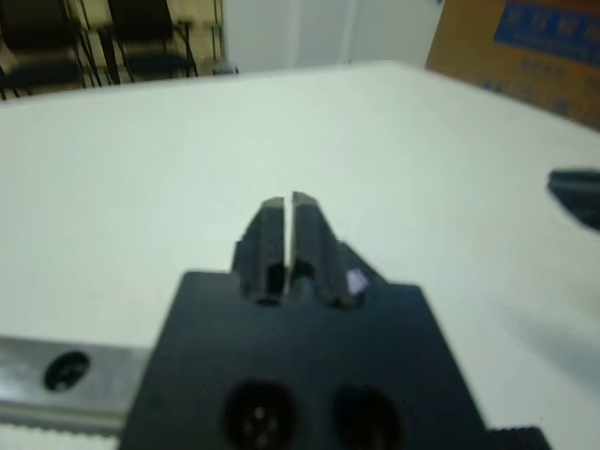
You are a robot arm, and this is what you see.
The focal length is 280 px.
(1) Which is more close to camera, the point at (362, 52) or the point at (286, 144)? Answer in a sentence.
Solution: It's the point at (286, 144).
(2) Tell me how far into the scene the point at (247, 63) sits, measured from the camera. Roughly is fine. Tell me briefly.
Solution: Approximately 255 cm.
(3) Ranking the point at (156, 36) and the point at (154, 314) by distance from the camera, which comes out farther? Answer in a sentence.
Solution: The point at (156, 36), it's more distant.
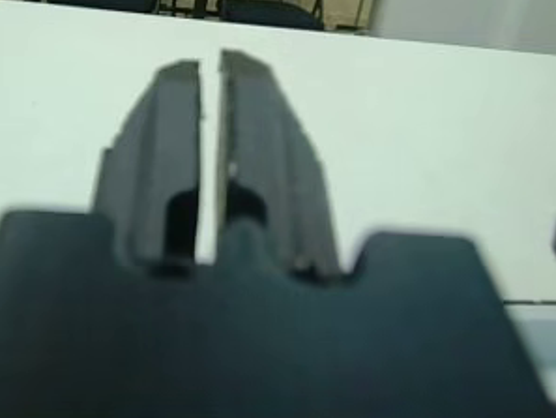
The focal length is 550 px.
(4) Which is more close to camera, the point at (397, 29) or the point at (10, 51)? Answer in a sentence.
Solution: It's the point at (10, 51).
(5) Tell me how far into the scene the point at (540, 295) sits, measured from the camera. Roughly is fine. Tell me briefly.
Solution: Approximately 27 cm.
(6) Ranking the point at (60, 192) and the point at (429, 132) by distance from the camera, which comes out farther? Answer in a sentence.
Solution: The point at (429, 132), it's more distant.
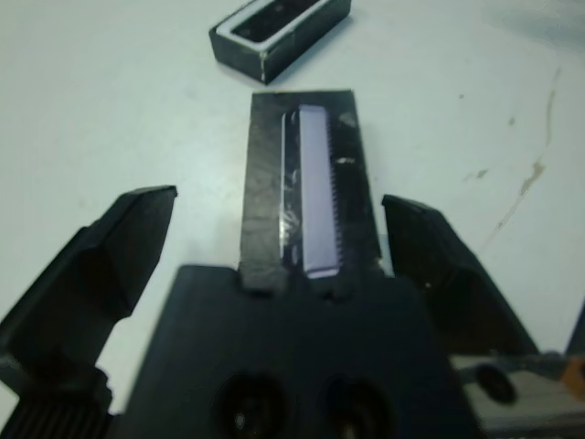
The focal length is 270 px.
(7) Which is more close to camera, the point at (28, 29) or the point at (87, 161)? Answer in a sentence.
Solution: It's the point at (87, 161).
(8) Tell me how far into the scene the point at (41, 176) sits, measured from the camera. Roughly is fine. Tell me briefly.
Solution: Approximately 16 cm.
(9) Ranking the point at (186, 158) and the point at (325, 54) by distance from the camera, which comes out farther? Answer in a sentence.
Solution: The point at (325, 54), it's more distant.
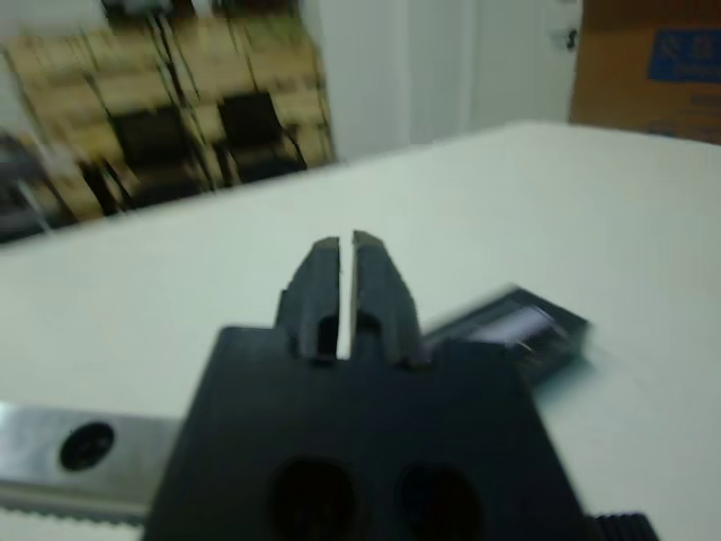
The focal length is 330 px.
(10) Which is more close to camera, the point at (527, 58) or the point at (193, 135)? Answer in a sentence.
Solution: It's the point at (527, 58).
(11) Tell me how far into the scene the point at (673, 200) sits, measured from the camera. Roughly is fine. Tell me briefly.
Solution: Approximately 38 cm.
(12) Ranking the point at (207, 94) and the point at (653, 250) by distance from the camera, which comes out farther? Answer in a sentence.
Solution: The point at (207, 94), it's more distant.
